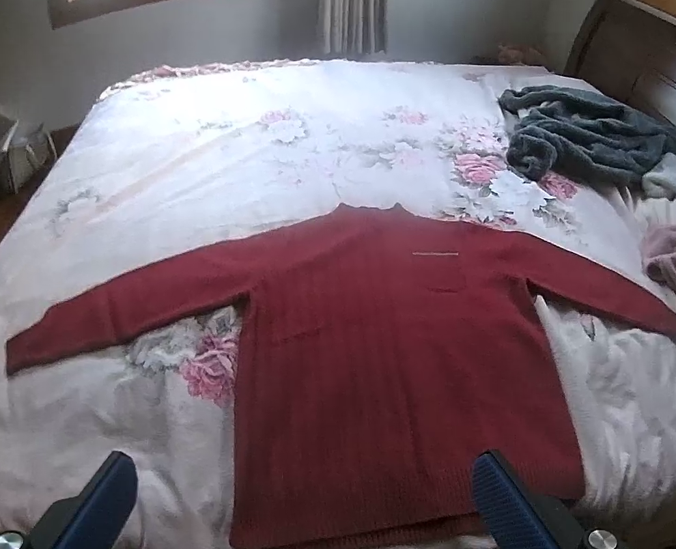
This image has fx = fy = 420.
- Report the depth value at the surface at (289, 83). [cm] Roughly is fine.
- 136 centimetres.
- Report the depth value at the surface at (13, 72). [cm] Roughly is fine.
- 168 centimetres.
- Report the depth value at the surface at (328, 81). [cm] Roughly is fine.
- 138 centimetres.
